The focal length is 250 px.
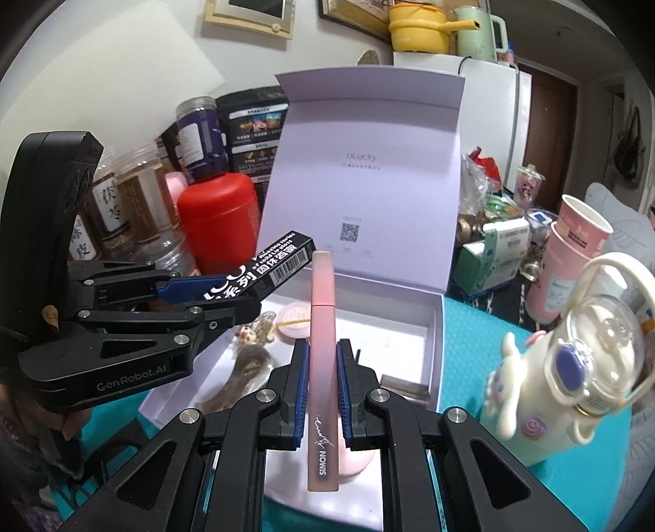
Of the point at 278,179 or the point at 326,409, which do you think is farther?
the point at 278,179

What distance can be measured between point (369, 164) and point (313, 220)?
0.09 meters

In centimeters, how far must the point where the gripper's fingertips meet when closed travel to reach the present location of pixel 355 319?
16.4

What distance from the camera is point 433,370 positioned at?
0.20 m

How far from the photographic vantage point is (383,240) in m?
0.25

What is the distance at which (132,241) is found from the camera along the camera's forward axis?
0.24 metres

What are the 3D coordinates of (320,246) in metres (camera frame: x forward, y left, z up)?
(0.274, 0.002, 0.036)

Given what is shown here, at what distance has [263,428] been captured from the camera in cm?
6.6

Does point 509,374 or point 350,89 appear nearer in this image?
point 509,374

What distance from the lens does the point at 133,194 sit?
7.54 inches

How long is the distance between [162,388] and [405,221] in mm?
283

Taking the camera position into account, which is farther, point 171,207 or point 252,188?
point 252,188

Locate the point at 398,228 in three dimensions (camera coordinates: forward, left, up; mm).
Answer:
(246, -78, 52)

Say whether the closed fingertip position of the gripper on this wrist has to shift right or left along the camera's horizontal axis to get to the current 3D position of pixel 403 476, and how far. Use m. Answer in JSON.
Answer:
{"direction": "right", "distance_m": 0.018}

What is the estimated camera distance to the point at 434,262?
23.7cm

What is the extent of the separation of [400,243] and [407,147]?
11.0 centimetres

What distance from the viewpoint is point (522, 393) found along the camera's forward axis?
0.377 feet

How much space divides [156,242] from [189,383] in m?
0.15

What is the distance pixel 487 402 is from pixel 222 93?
1.949 feet

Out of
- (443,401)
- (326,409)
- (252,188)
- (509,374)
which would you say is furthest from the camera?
(252,188)

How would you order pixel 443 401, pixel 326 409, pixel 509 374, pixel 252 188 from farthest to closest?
pixel 252 188 → pixel 443 401 → pixel 509 374 → pixel 326 409

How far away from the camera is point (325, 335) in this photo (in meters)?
0.12

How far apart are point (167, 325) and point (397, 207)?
23.0cm

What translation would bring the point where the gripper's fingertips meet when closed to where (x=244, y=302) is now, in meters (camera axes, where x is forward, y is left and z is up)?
(0.019, 0.049, 0.023)

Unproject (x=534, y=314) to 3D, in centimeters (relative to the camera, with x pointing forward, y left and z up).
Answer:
(26.6, -30.5, -5.1)

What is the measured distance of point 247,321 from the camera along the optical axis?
0.15 metres

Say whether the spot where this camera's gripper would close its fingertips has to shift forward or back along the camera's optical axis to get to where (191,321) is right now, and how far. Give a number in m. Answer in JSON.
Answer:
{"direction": "back", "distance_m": 0.020}
